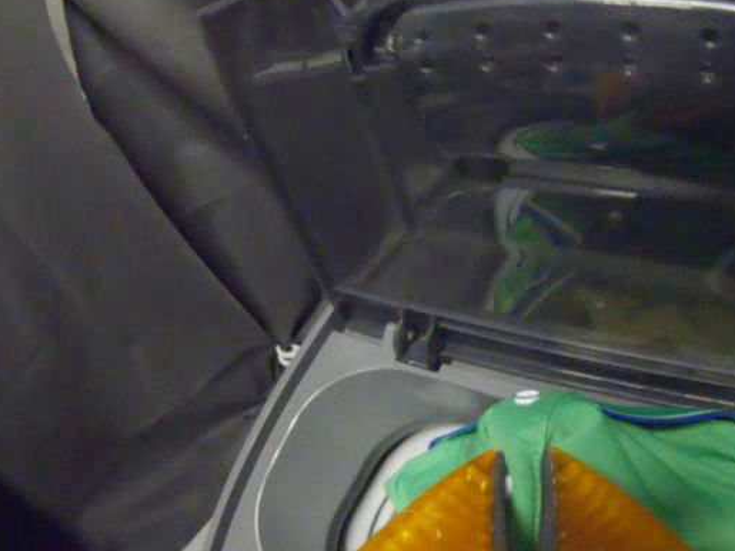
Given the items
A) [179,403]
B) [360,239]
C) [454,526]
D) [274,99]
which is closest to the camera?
[454,526]

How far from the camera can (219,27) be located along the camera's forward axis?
0.538ft

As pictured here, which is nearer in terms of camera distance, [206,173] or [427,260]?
[427,260]

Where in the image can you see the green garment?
(702, 467)

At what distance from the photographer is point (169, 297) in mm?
931

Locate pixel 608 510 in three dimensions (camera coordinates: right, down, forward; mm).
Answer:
(52, 67, 86)

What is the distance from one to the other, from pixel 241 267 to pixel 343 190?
84.3cm

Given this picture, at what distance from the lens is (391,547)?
84 mm

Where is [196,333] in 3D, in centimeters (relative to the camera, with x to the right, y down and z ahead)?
(-41.1, 14.7, 101.3)

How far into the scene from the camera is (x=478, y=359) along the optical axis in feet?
0.769

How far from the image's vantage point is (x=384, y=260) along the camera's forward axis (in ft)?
0.755

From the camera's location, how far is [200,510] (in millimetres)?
1117

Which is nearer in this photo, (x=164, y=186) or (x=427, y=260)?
(x=427, y=260)

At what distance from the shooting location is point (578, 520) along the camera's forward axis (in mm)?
85

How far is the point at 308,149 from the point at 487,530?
0.176 metres

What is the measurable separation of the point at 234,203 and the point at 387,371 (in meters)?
0.726

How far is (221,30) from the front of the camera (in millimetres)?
165

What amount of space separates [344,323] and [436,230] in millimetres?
118
